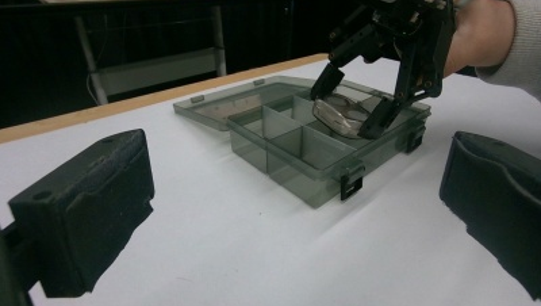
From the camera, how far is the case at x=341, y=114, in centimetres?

approx. 27.5 centimetres

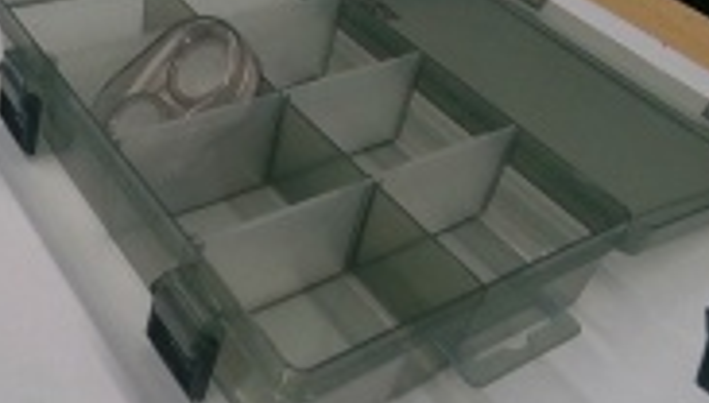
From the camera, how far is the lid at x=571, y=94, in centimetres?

approx. 39.1 centimetres

